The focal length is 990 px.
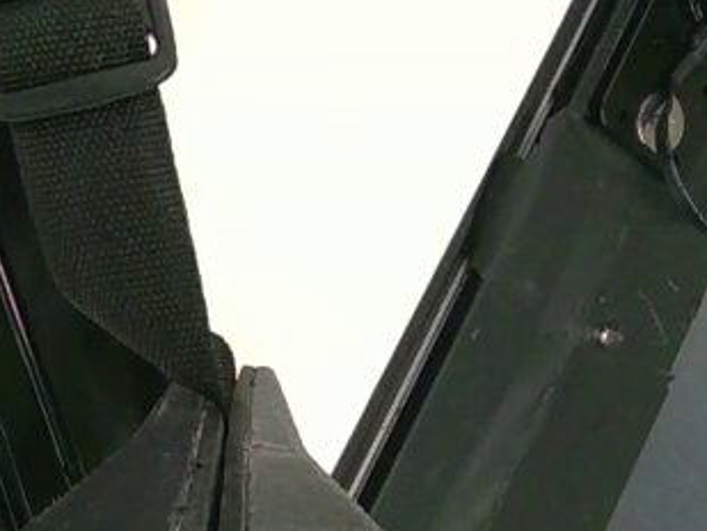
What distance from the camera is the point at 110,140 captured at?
0.386ft

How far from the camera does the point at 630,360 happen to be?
506mm

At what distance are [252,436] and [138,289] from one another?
26mm

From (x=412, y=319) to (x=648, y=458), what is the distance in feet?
0.54

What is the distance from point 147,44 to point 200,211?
272 millimetres

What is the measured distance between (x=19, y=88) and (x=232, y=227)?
27.7 cm

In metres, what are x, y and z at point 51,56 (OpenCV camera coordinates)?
(-0.036, -0.025, 0.115)

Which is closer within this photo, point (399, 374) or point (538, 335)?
point (399, 374)

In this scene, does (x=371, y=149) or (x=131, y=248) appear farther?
(x=371, y=149)

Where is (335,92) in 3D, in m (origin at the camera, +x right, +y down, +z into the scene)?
(-0.008, -0.071, 0.409)

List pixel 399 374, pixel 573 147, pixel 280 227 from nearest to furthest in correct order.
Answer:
pixel 280 227
pixel 399 374
pixel 573 147

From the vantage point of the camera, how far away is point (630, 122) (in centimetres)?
48.5

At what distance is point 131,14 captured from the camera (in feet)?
0.38

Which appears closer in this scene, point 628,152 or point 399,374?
point 399,374

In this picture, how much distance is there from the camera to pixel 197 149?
0.38 m

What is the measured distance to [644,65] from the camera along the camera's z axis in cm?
48.6

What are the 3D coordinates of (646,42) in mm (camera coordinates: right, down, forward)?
(139, -106, 486)

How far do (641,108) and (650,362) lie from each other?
0.13m

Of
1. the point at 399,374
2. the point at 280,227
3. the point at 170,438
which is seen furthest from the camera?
the point at 399,374

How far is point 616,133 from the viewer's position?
1.580ft

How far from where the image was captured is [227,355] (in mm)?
131

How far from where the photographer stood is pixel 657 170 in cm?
49.6

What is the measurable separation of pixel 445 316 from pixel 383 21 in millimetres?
133
